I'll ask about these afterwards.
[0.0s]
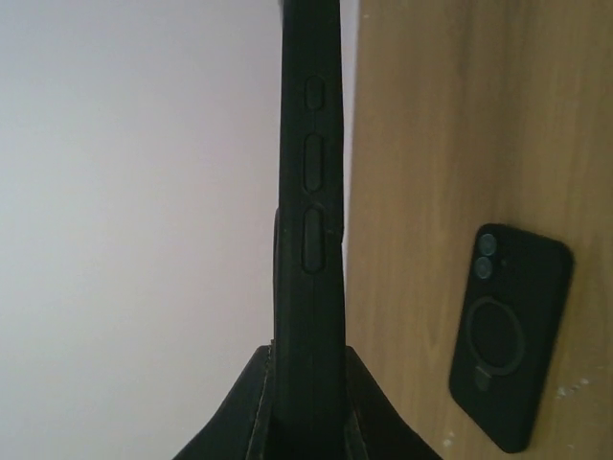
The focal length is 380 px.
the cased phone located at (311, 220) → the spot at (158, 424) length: 60 centimeters
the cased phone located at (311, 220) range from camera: 6 centimeters
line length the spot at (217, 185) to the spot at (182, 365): 27 centimeters
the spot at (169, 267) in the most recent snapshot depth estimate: 54 centimeters
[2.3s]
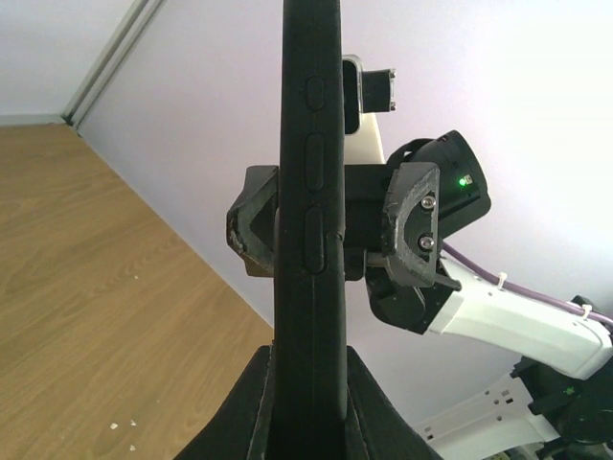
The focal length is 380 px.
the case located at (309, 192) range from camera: 6 centimeters
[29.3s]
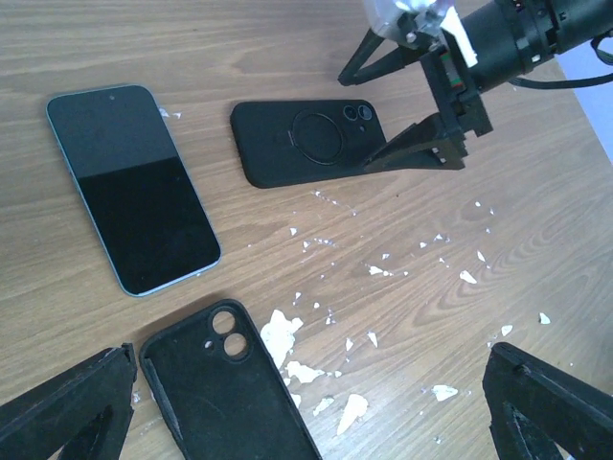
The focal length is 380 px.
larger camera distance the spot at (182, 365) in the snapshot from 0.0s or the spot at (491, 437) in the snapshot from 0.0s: the spot at (182, 365) in the snapshot from 0.0s
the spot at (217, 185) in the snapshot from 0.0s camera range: 54 centimeters
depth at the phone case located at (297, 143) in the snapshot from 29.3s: 32 centimeters
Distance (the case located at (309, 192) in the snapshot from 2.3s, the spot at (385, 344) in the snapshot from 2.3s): 79 centimeters
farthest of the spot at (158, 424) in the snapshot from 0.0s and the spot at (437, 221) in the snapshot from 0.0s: the spot at (158, 424) in the snapshot from 0.0s
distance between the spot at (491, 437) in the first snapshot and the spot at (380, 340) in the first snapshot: 19 centimeters
